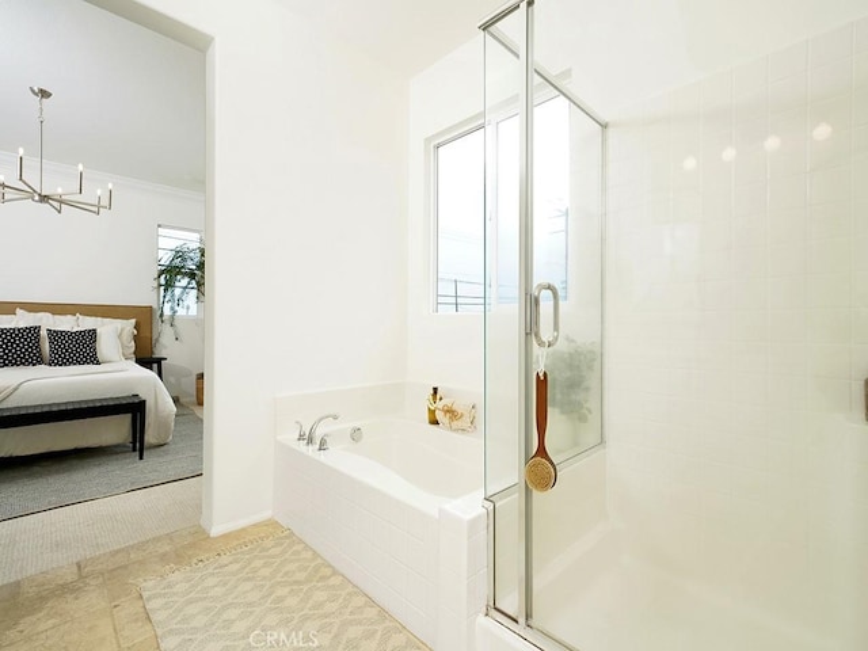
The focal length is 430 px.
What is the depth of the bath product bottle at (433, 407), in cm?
254.1
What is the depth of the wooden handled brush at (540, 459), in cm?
127.4
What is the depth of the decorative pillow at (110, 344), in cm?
438.7
